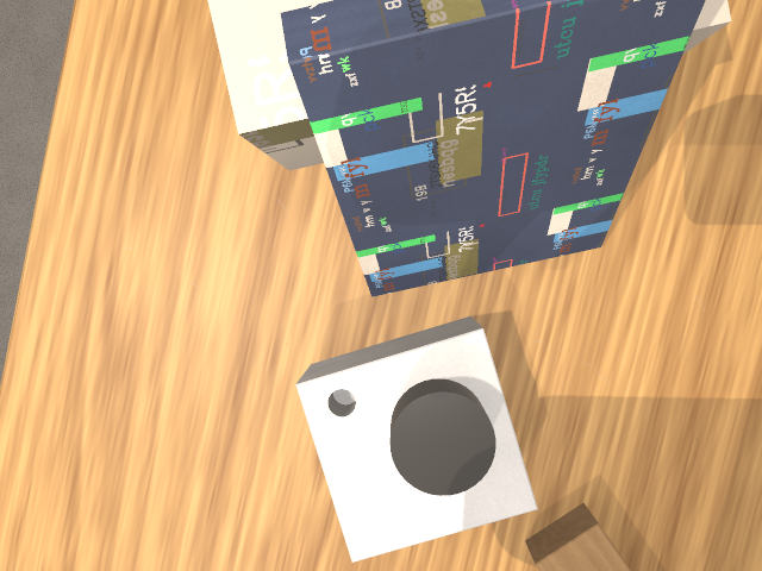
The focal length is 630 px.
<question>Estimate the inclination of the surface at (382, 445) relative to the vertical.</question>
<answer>90 deg</answer>
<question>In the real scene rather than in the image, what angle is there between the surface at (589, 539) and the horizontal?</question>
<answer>1 deg</answer>
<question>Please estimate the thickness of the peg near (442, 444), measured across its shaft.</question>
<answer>1.2 inches</answer>
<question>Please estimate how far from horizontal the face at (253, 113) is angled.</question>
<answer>0 deg</answer>
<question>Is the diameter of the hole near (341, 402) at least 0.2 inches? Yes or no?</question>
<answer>yes</answer>
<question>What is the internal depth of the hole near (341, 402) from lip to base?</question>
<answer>0.6 inches</answer>
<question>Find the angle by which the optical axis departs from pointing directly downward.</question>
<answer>4 deg</answer>
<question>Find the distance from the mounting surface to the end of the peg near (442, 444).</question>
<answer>0.8 inches</answer>
